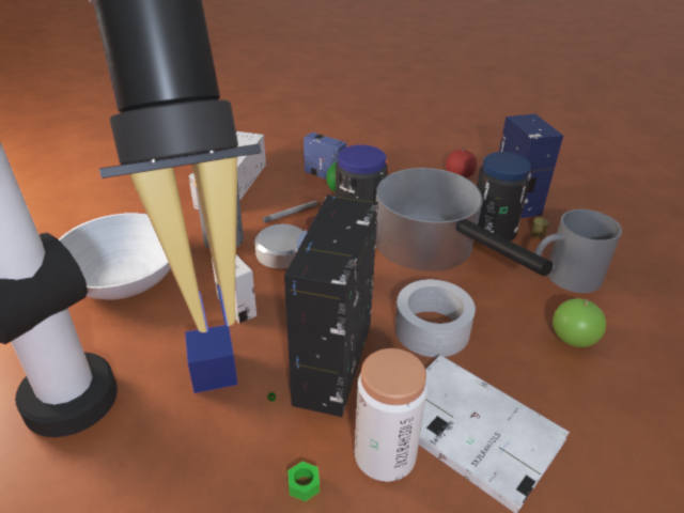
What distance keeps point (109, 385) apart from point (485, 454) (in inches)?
17.43

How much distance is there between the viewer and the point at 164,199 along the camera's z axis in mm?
333

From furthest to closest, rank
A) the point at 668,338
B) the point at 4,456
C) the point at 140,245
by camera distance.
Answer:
the point at 140,245
the point at 668,338
the point at 4,456

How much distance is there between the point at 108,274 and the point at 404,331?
468 mm

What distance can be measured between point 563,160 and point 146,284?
890 mm

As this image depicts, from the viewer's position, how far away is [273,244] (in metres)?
0.908

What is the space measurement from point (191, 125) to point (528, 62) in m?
1.635

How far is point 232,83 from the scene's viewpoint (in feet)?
5.079

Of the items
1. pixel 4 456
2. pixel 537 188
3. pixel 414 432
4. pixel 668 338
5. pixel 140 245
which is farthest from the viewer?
pixel 537 188

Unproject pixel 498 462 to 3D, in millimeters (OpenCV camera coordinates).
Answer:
(171, 225, 629)

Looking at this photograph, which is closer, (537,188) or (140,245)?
(140,245)

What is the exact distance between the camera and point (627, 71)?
1.684m

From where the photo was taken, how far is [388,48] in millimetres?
1811

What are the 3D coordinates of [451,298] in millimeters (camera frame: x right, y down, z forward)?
(155, 60, 812)

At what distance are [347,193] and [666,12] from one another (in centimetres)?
195.8

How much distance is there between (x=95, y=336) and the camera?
790 millimetres

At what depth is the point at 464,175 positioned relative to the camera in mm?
1129

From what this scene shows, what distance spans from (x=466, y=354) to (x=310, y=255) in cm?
29.7

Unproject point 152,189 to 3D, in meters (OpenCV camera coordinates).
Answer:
(-0.109, -0.038, 0.329)

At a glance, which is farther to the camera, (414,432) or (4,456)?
(4,456)

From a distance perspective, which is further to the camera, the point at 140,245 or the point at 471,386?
the point at 140,245

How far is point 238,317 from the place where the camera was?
0.806m

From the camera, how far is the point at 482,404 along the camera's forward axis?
0.691 m
